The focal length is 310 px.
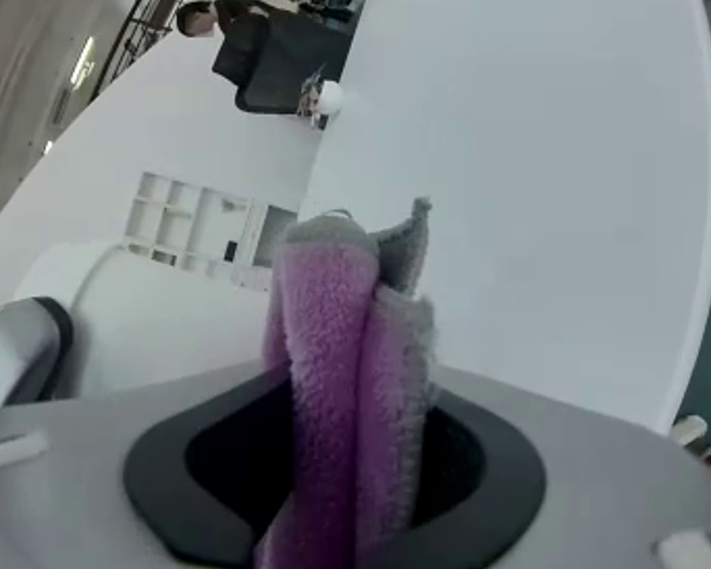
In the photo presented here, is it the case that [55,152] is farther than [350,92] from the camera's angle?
Yes

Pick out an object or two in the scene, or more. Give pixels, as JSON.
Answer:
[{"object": "purple cloth", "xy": [333, 435]}]

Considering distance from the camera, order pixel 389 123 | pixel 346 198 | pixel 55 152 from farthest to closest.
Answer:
pixel 55 152 → pixel 346 198 → pixel 389 123

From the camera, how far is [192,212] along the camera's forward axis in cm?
301.5

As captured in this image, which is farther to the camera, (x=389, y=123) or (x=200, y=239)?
(x=200, y=239)

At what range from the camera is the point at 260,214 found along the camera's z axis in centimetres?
279.3

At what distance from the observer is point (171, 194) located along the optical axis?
9.494ft

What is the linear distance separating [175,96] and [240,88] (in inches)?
98.25

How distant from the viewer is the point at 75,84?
15.474 feet

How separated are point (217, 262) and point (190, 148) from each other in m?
1.275

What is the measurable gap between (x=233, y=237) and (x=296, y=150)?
1.224 meters

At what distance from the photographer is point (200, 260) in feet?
10.395

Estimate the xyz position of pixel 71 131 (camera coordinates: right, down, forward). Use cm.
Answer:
(-305.9, -144.5, 236.0)

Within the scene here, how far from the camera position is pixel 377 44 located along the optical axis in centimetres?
38.0

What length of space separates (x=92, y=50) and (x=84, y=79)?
29.92 inches

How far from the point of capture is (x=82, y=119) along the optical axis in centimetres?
237.6

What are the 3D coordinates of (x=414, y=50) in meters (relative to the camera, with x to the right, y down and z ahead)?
(0.067, -0.244, 0.270)

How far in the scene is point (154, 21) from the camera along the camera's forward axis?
3.501m
